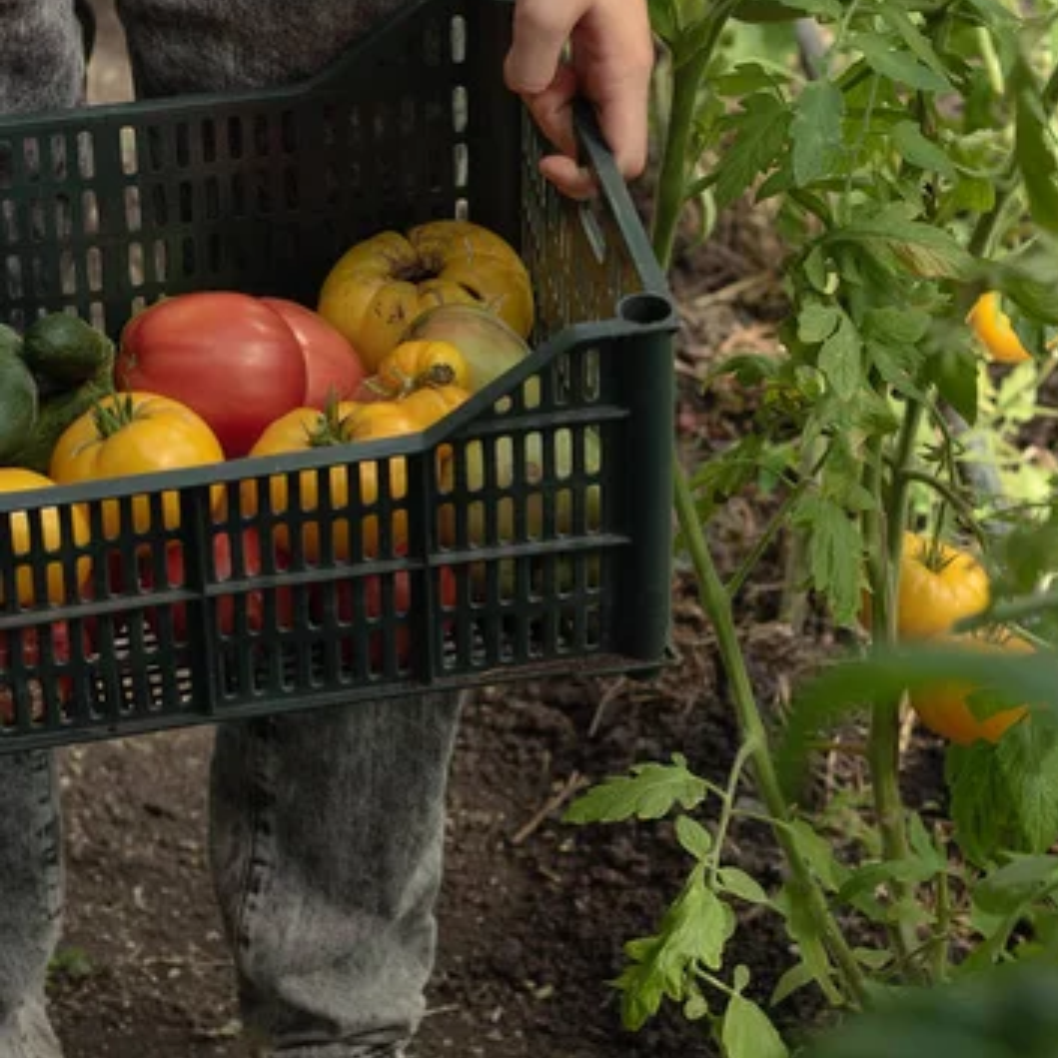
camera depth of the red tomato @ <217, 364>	6 feet
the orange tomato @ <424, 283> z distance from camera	6 feet
